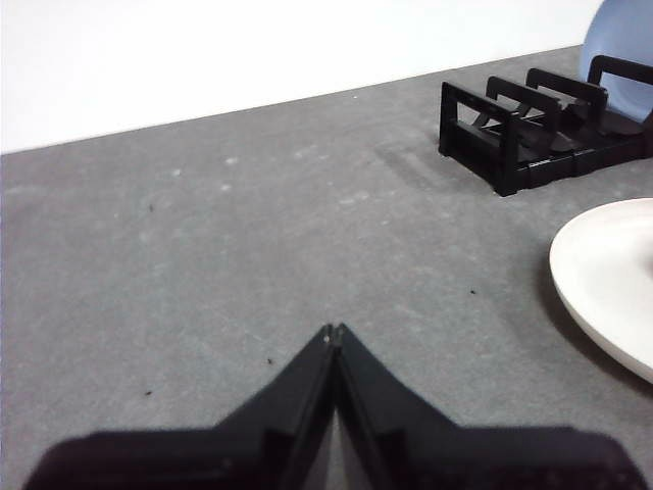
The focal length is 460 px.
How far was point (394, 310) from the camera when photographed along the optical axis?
0.313 m

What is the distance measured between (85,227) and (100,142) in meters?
0.247

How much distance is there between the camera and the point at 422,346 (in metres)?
0.285

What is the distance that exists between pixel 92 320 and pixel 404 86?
22.97 inches

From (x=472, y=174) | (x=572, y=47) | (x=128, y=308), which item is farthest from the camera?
(x=572, y=47)

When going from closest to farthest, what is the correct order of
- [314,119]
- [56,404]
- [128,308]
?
[56,404] < [128,308] < [314,119]

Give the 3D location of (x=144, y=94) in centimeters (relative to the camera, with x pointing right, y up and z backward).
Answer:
(-27.2, 21.7, -66.8)

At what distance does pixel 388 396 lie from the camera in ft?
0.292

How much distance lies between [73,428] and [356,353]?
22.2cm

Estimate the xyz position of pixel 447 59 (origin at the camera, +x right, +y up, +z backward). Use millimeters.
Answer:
(193, 317, -792)

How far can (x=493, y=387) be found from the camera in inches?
10.09

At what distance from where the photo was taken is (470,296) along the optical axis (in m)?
0.318

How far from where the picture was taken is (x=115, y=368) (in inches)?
11.46

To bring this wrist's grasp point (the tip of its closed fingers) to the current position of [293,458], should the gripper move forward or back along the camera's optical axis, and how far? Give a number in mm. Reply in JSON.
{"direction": "back", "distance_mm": 59}

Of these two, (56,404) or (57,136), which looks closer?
(56,404)

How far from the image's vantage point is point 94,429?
255mm

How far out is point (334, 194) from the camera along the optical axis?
18.04 inches

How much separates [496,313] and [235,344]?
0.170 metres

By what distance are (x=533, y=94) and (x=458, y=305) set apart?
0.771 feet

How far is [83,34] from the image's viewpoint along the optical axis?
607 mm

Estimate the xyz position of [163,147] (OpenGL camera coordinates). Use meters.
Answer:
(-0.221, 0.128, -0.604)

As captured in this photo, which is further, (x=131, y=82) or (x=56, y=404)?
(x=131, y=82)

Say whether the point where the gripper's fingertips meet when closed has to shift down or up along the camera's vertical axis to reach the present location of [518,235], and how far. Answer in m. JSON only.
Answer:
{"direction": "up", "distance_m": 0.035}

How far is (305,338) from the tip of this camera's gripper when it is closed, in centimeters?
16.9

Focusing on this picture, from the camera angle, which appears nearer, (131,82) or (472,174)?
(472,174)

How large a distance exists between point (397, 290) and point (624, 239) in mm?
171

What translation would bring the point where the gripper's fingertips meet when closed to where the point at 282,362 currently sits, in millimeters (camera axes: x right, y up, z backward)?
(-32, -45, -150)
